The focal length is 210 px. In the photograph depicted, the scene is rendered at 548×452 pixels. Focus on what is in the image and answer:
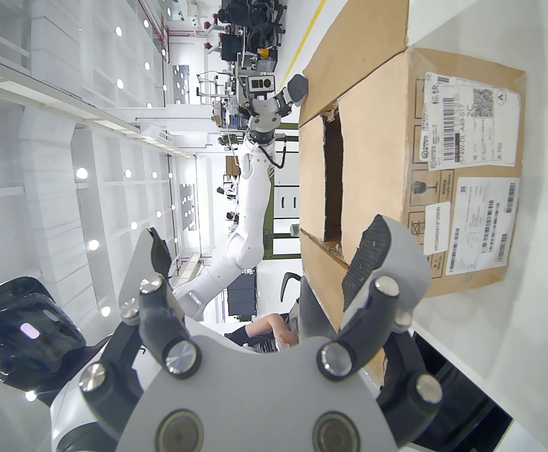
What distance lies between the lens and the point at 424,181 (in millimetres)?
173

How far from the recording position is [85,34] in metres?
3.603

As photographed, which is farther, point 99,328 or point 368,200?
point 99,328

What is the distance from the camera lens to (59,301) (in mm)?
3631

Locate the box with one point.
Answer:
(463, 127)

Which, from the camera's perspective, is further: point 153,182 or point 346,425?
point 153,182

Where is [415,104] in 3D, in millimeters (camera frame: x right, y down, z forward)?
(125, -94, 159)

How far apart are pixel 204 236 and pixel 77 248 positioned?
3418 millimetres

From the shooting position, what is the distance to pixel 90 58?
3829mm

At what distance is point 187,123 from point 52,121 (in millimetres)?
2750

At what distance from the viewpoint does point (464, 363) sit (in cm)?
25.9

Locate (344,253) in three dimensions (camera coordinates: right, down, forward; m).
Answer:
(0.117, 0.054, 0.300)

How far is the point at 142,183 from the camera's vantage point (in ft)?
18.999

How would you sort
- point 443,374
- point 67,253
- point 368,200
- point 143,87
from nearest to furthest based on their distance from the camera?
point 368,200 < point 443,374 < point 67,253 < point 143,87

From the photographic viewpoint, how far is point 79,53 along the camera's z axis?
140.82 inches

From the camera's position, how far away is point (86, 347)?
0.421 metres

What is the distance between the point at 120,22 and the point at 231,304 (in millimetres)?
7183

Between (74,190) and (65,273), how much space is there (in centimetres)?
170.3
